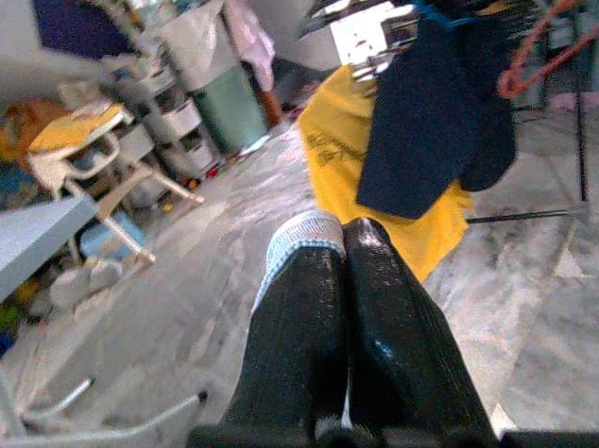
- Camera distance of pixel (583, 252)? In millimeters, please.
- I'd say 1031 mm.
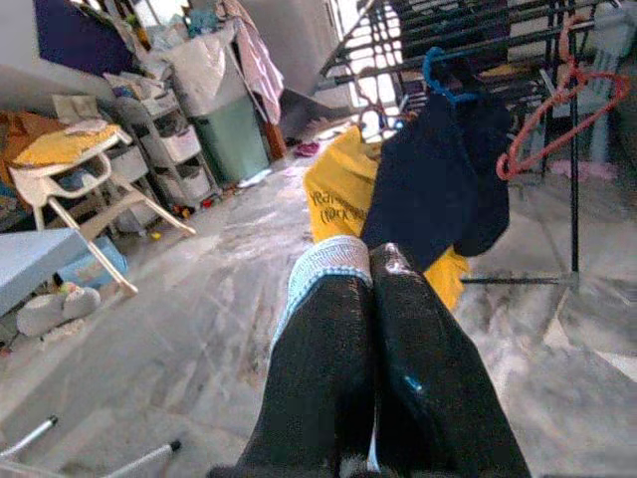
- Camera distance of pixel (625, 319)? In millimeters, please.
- I'd say 1070 mm.
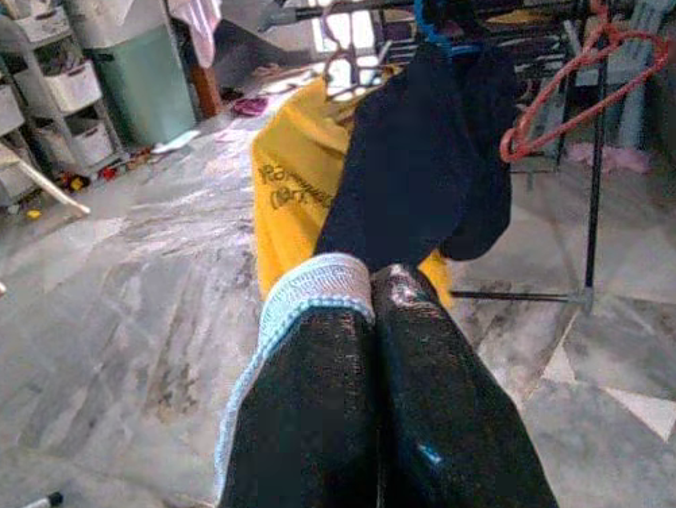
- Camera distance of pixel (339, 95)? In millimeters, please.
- I'd say 790 mm.
